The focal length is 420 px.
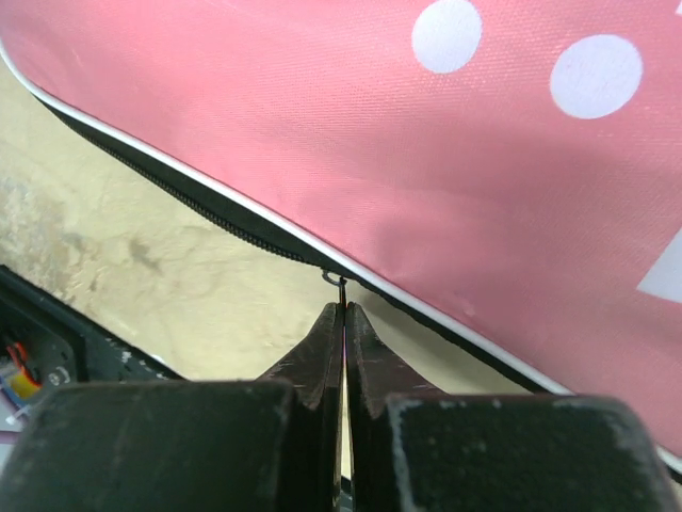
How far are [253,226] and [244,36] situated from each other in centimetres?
6.3

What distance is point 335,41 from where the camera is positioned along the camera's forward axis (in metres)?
0.124

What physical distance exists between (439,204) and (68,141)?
0.193 meters

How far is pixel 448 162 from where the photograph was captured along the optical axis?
120mm

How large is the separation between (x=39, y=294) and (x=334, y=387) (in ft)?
0.967

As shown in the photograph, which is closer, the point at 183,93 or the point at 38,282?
the point at 183,93

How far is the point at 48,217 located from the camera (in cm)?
24.4

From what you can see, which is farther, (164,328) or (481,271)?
(164,328)

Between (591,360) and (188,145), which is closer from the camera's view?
(591,360)

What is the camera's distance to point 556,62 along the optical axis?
10.0 centimetres

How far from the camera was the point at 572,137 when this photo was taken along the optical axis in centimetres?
10.4

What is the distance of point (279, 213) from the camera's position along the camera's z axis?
0.151 metres

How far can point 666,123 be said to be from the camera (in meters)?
0.096

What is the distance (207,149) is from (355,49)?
66mm

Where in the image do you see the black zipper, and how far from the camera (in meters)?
(213, 208), 0.161 meters

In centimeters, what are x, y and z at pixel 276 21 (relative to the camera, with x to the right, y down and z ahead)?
(-2.3, -7.5, 12.9)

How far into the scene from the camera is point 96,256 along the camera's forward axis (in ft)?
0.773

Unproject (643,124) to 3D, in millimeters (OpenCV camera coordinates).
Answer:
(69, -32, 97)
